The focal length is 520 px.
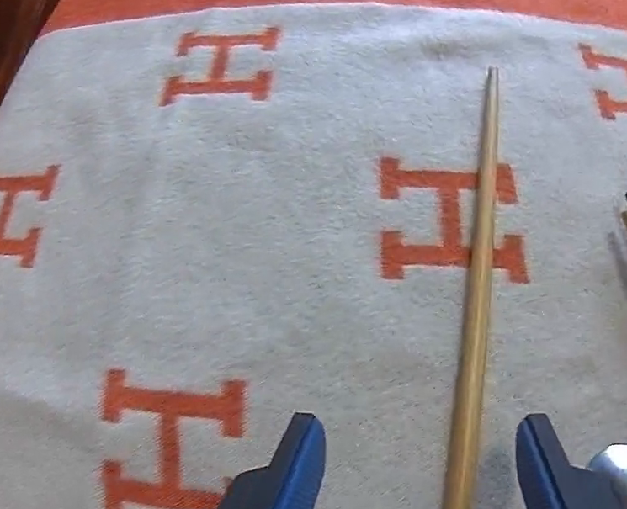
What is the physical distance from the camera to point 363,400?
140mm

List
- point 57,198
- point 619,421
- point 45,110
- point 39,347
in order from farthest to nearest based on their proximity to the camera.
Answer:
point 45,110 → point 57,198 → point 39,347 → point 619,421

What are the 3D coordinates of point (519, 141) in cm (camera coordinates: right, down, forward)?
(7.2, -4.1, 17.1)

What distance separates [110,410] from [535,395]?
128mm

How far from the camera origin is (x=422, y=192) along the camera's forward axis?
0.166 metres

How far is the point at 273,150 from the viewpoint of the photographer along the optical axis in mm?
180

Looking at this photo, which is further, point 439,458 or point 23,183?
point 23,183

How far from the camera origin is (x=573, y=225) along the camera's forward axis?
155 mm

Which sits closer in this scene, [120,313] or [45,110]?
[120,313]

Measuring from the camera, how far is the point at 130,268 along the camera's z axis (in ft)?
0.548

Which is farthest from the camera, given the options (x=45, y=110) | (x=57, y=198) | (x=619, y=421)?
(x=45, y=110)

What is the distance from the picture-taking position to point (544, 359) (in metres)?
0.138

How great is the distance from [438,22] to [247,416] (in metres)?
0.172

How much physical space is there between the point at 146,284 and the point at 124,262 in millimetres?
13

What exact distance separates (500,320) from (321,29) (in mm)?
141

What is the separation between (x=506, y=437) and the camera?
5.13 inches

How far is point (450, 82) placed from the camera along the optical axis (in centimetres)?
18.6

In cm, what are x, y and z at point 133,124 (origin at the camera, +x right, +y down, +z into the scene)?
(-7.3, -5.1, 19.5)

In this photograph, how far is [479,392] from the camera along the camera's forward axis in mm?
135

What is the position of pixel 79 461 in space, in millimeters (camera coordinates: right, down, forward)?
(-76, 62, 142)

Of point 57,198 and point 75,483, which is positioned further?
point 57,198

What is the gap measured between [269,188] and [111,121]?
0.080 metres

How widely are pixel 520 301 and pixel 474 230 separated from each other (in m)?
0.027
